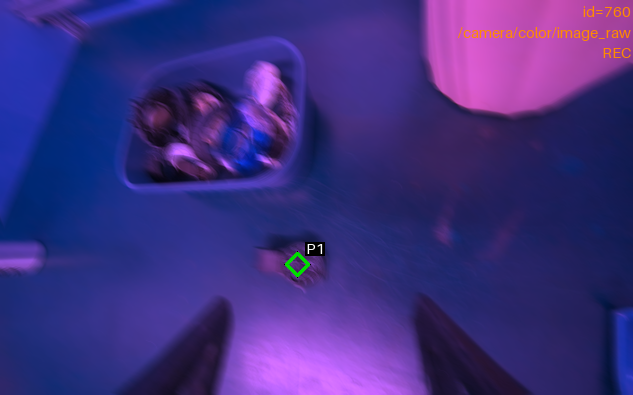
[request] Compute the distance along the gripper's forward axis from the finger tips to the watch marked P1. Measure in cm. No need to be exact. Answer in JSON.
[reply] {"value_cm": 11}
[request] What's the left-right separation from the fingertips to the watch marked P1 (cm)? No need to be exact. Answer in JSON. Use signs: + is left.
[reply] {"left_cm": 2}
